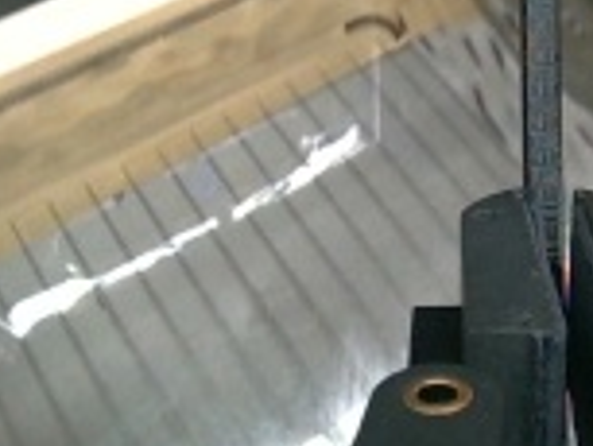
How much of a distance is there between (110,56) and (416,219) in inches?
3.44

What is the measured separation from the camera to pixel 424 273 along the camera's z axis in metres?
0.22

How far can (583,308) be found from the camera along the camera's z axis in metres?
0.09

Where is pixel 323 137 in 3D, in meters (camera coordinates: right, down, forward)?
(0.008, -0.024, 0.240)

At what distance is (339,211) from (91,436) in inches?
3.16

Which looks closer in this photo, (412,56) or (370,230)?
(370,230)

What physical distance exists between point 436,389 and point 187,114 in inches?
7.15

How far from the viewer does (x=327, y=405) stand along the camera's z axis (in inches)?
8.00

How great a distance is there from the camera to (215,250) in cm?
22.7

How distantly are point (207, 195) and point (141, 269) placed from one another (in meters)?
0.03

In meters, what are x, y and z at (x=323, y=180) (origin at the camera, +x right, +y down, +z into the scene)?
(0.008, -0.012, 0.234)

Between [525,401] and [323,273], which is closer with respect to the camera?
[525,401]

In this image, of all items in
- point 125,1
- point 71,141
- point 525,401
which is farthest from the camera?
point 71,141

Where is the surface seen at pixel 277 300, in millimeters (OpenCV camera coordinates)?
(-4, 19, 218)

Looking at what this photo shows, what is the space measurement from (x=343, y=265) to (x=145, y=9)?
0.262 ft

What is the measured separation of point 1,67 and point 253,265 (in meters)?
0.07

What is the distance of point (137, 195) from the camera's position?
238mm

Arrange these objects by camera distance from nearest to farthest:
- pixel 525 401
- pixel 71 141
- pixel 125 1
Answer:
1. pixel 525 401
2. pixel 125 1
3. pixel 71 141

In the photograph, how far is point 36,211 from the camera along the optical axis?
0.780ft

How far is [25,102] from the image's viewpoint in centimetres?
22.2

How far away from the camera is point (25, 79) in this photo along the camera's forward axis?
0.716 feet

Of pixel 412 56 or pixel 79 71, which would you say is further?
pixel 412 56

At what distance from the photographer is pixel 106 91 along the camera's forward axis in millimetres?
230
